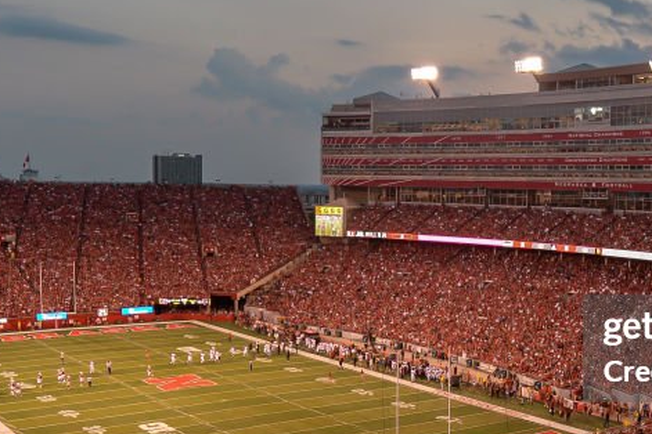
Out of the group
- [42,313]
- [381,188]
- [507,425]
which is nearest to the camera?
[507,425]

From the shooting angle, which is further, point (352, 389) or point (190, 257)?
point (190, 257)

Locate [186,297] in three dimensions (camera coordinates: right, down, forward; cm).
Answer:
(-937, 551, 6346)

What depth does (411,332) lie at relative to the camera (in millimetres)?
49853

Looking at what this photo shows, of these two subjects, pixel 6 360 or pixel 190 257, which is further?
pixel 190 257

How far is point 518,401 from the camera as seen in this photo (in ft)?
128

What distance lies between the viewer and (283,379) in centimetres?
4421

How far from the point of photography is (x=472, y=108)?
64076 mm

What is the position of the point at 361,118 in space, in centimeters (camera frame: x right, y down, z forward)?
(296, -792, 7179)

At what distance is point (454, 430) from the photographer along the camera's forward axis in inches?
1351

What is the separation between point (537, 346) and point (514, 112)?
23056mm

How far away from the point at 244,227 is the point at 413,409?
123 ft

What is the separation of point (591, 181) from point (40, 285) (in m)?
36.1

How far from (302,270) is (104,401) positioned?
28.3 meters

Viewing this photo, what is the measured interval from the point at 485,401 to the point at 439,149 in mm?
29598

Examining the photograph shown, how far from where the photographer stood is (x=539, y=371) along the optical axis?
4001 centimetres

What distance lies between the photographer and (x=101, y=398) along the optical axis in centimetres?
4058

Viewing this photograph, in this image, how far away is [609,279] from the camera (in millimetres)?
47677

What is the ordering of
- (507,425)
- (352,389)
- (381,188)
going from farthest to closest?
(381,188) > (352,389) > (507,425)

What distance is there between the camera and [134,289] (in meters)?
63.0

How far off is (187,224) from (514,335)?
115 ft

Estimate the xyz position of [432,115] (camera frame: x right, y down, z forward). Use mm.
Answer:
(8114, -7711, 67385)
